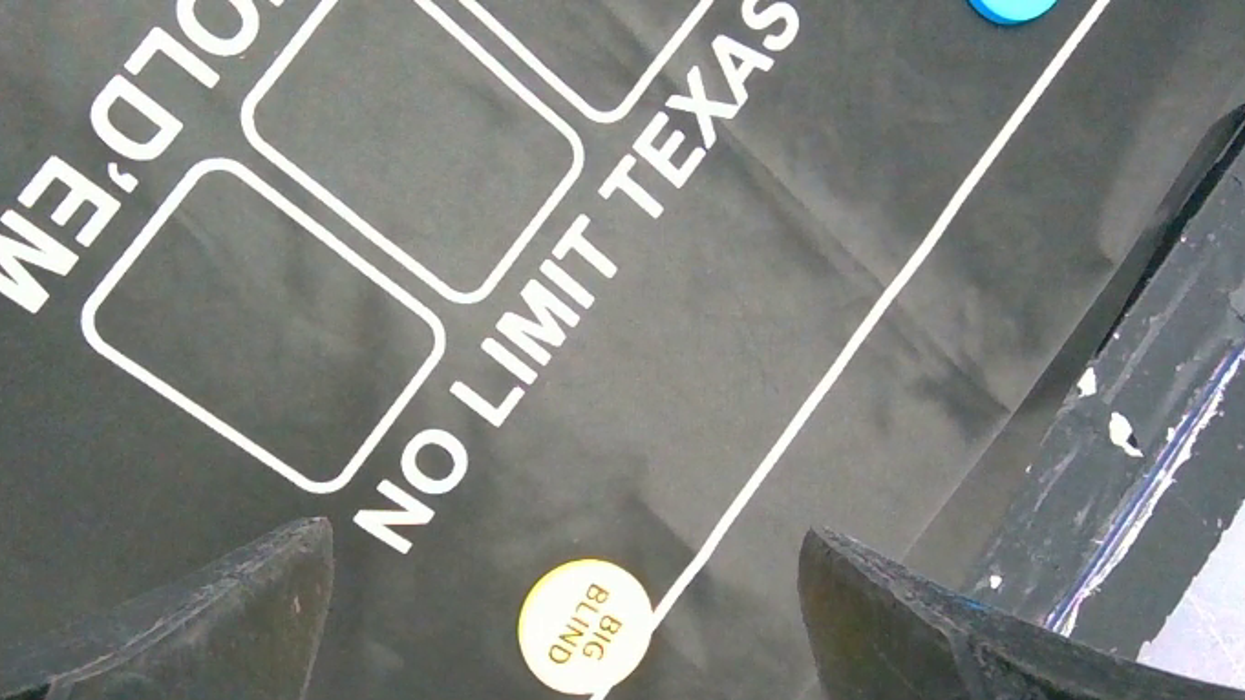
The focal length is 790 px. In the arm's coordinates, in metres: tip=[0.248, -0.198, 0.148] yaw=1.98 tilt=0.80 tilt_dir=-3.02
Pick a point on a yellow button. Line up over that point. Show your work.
Yellow button: pixel (585, 627)
Spot straight below the gripper: (460, 455)
Error right in the image ≈ 0.045 m
Error up in the image ≈ -0.067 m
Image right, in the arm's axes = (cos(yaw), sin(yaw)) = (cos(1.98), sin(1.98)) = (-0.398, 0.917)
Image up, in the arm's axes = (-sin(yaw), cos(yaw)) = (-0.917, -0.398)
Move = error right × image right + error up × image up = 0.045 × (-0.398, 0.917) + (-0.067) × (-0.917, -0.398) = (0.044, 0.068) m
New position = tip + move = (0.248, -0.198) + (0.044, 0.068) = (0.292, -0.130) m
Length of the move = √(0.044² + 0.068²) = 0.081 m
Lined up before the move (within 0.02 m)? 0.081 ≥ 0.02, so no
